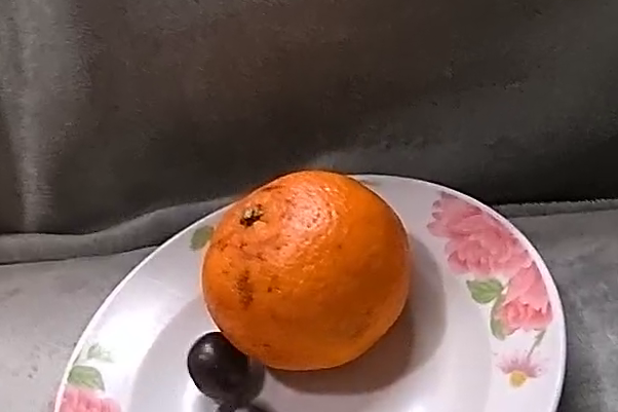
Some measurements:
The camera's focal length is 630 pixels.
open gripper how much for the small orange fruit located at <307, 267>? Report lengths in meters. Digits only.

0.068

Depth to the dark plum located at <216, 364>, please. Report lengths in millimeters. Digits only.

220

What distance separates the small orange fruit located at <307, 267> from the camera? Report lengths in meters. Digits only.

0.193

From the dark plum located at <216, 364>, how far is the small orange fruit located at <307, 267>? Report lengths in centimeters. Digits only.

5.6

